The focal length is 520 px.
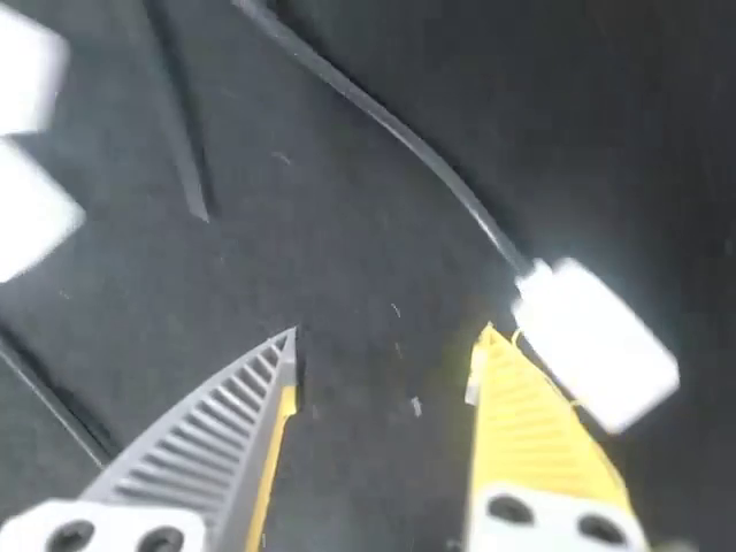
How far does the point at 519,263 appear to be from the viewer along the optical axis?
0.176 m

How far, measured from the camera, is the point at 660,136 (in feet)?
0.529

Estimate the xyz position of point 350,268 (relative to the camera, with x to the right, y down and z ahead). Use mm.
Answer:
(-1, 0, 177)

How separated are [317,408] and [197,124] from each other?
10.8 cm

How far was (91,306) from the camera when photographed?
18.4 centimetres

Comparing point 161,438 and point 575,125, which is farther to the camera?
point 575,125

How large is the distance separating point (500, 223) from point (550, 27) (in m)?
0.059

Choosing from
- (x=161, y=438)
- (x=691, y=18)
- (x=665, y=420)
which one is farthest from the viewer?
(x=665, y=420)

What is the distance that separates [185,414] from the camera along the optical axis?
9.6 cm

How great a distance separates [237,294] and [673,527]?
197 millimetres

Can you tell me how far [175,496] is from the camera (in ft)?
0.257

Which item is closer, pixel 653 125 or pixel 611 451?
pixel 653 125

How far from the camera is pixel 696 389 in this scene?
191mm

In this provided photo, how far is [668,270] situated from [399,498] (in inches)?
5.12

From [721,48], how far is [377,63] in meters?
0.101

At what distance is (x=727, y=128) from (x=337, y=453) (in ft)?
0.563

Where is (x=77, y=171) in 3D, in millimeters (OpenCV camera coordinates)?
(-88, -31, 168)

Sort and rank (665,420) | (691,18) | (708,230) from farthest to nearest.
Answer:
(665,420), (708,230), (691,18)

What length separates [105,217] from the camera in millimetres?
173

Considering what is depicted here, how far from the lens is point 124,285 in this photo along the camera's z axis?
181 millimetres

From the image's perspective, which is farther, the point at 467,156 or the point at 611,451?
the point at 611,451

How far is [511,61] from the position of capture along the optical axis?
0.506 ft

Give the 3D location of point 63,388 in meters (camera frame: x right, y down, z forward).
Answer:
(-0.108, 0.045, 0.195)
